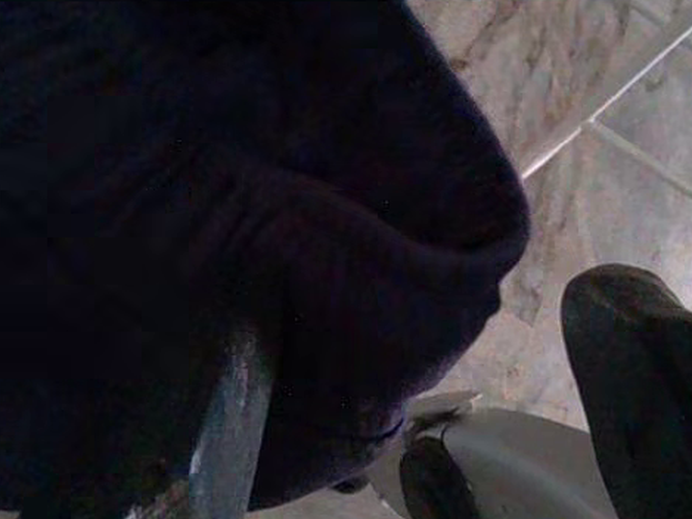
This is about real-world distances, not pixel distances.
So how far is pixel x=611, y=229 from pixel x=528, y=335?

It comes to 23.9 cm.

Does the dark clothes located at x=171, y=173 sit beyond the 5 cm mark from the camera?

Yes

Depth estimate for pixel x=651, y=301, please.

Roughly 7.7 cm.

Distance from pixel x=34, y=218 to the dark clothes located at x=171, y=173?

Best guess: 2.4 cm.

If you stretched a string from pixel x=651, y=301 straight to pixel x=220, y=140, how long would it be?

Roughly 7.6 cm.

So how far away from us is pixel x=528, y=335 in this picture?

Close to 86.8 cm.

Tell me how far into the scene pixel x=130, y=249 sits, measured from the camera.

Looks like 10.4 cm.

